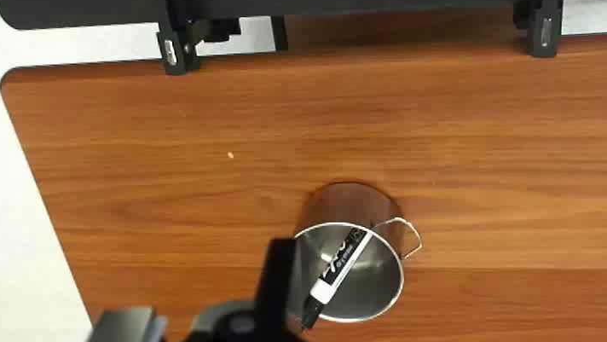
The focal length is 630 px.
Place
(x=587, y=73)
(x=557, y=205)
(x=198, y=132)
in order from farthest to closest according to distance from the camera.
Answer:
(x=198, y=132) → (x=557, y=205) → (x=587, y=73)

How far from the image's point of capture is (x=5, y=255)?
1609 mm

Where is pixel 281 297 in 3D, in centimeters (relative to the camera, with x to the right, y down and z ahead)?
(-0.4, 2.5, 12.6)

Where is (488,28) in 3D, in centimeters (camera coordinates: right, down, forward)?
(15.2, -11.8, 50.7)

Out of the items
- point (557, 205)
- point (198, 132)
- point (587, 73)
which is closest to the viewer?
point (587, 73)

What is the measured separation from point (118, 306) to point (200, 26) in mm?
304

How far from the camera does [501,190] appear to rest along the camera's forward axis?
1.607 feet

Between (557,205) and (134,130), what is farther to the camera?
(134,130)

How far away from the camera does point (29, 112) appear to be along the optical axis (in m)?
0.548

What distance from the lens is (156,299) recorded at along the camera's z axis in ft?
2.056

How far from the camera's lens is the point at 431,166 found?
0.494 meters

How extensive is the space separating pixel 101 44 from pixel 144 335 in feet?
4.121

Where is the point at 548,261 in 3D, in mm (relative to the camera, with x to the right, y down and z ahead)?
(208, 77, 511)

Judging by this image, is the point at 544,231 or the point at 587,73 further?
the point at 544,231

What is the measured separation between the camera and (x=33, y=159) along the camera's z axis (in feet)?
1.873

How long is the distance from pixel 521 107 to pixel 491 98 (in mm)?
23

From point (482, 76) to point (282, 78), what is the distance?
0.151 metres

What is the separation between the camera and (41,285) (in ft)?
5.356

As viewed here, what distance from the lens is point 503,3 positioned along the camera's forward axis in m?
0.445

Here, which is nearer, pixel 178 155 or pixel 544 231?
pixel 544 231

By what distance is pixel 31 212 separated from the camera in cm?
152.6

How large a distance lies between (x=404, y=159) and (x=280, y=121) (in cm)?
10.4

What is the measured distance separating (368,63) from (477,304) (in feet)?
0.793
